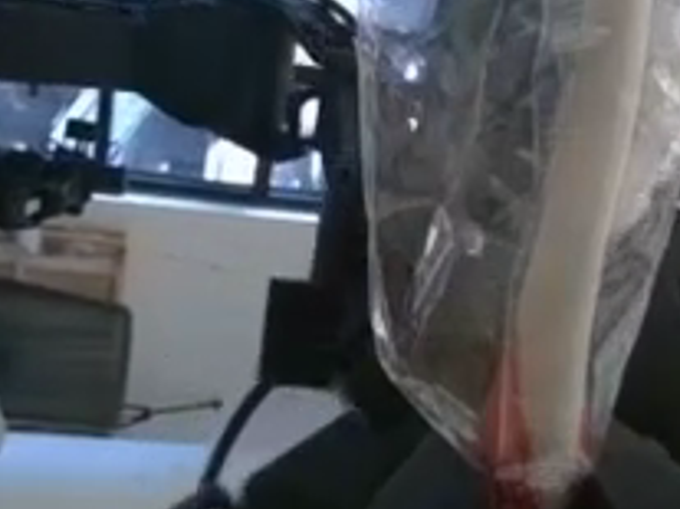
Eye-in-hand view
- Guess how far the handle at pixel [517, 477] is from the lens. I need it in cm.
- The depth is 8.5 cm.
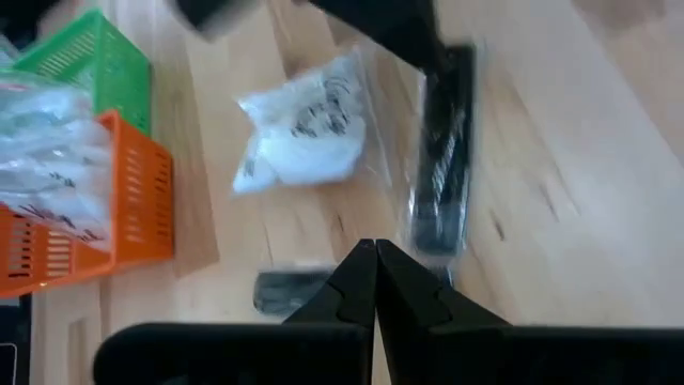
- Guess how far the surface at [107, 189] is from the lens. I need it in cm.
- The depth is 22.8 cm.
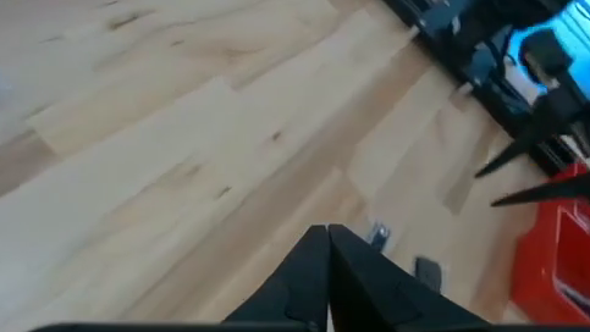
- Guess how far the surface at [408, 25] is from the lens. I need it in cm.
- The depth is 56.2 cm.
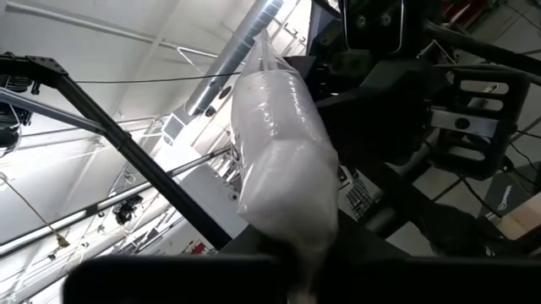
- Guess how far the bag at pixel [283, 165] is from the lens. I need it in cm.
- The depth is 7.0 cm.
